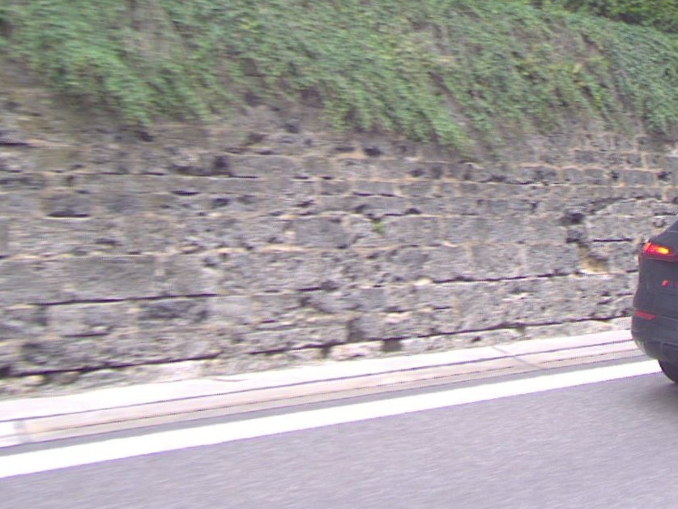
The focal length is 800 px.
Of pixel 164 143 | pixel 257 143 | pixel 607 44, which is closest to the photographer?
pixel 164 143

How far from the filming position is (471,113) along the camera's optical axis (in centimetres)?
746

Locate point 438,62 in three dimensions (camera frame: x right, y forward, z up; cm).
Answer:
(93, 732, 172)

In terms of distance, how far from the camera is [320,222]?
21.4 ft

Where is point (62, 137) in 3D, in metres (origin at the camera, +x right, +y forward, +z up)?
(-1.95, 5.61, 0.80)

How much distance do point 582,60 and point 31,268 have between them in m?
6.03

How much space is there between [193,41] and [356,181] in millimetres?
1739

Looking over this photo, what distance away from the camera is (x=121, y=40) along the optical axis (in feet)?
19.2

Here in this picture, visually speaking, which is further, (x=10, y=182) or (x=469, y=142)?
(x=469, y=142)

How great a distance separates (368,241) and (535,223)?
195cm

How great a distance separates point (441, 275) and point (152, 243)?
2.62 meters

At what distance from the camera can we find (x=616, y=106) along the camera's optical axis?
866 cm

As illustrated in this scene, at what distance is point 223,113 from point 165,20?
82 cm

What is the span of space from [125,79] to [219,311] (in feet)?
5.81

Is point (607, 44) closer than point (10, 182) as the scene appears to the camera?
No

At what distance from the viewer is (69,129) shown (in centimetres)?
561

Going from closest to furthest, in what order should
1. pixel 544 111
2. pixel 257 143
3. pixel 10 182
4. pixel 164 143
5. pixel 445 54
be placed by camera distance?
pixel 10 182 < pixel 164 143 < pixel 257 143 < pixel 445 54 < pixel 544 111

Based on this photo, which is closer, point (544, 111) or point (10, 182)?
point (10, 182)

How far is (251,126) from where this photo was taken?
6.36 metres

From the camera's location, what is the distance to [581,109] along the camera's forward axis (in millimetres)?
8231

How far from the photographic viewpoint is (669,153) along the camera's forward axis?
8984 mm

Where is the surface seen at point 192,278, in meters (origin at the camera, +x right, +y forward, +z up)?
(-1.08, 5.90, -0.16)

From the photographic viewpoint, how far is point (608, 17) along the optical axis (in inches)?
347
